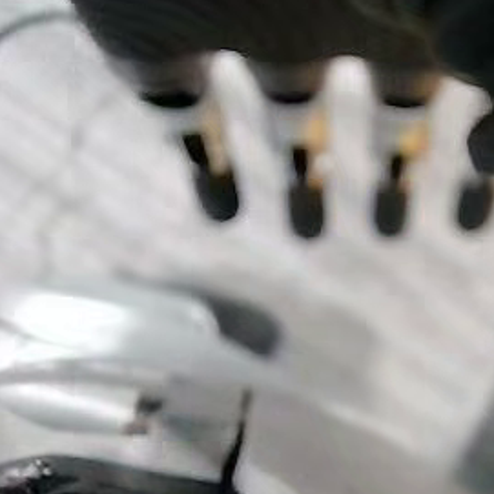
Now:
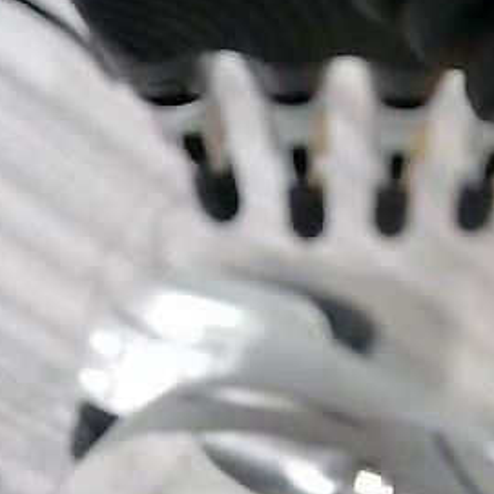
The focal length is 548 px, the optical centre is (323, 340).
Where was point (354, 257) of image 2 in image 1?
[253, 260]
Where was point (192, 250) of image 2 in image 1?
[81, 257]
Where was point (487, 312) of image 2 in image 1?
[387, 310]
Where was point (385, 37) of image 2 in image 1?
on the gripper
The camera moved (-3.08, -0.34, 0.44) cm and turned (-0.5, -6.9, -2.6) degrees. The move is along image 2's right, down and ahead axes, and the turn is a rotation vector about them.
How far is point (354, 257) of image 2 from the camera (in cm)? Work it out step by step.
Match in image 1: (253, 260)
Lens distortion: small
Corrected for the turn = (253, 260) rotated by (0.5, 6.9, 2.6) degrees = (323, 254)
Disparity in x = 323 - 354 = -31 px
Pixels from centre = 323 - 323 = 0 px
Depth = (focal length * move right - pixels from centre * move ahead) / disparity = (548 * (-3.08) - 0 * 0.44) / (-31) = (-1687.84 - 0) / (-31) = -1687.84 / (-31) = 54.4 cm
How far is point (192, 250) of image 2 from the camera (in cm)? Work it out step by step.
Match in image 1: (81, 257)
Lens distortion: small
Corrected for the turn = (81, 257) rotated by (0.5, 6.9, 2.6) degrees = (160, 247)
Disparity in x = 160 - 192 = -32 px
Pixels from centre = 160 - 323 = -163 px
Depth = (focal length * move right - pixels from centre * move ahead) / disparity = (548 * (-3.08) - (-163) * 0.44) / (-32) = (-1687.84 - (-71.72)) / (-32) = -1616.12 / (-32) = 50.5 cm
